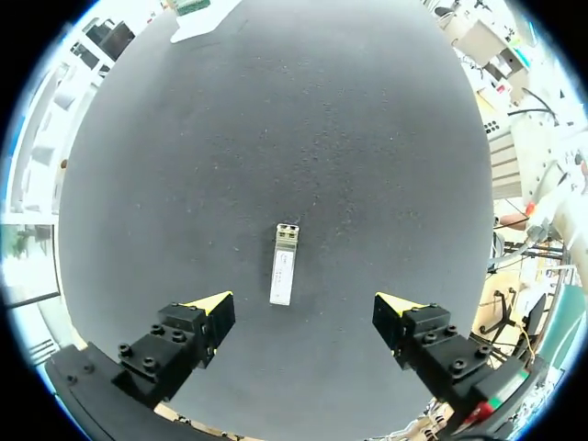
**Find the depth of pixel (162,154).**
131 mm

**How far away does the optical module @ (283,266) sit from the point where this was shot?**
125 mm

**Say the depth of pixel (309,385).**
126 mm

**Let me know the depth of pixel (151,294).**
126 mm

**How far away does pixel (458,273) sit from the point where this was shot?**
134 mm

